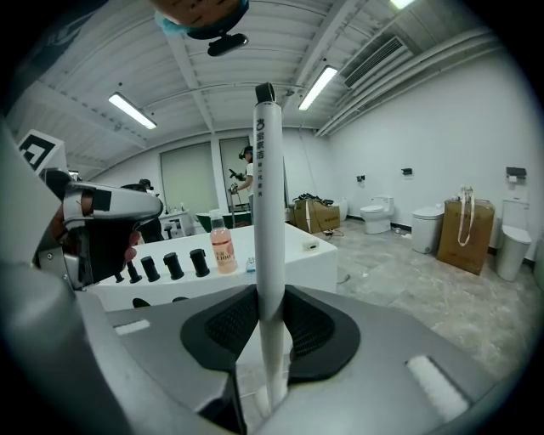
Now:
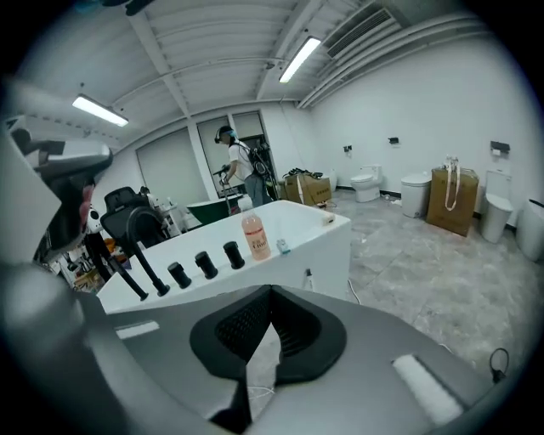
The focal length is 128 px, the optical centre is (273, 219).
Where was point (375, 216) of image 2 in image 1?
[382, 249]
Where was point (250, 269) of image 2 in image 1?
[212, 280]
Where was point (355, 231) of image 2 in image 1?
[357, 264]
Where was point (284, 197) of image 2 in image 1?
[292, 220]
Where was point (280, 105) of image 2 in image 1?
[298, 132]
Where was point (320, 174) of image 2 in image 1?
[331, 202]
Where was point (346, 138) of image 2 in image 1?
[360, 167]
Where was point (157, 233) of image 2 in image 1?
[159, 232]
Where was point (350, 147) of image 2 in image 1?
[363, 177]
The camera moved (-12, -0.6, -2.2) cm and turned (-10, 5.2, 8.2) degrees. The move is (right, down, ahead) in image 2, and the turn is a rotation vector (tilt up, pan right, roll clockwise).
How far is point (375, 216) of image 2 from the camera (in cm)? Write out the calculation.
Match in image 1: (382, 249)
Lens distortion: too large to triangulate
Depth ≈ 143.7 cm
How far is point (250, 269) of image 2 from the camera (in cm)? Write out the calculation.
Match in image 1: (212, 280)
Lens distortion: too large to triangulate
Depth ≈ 37.8 cm
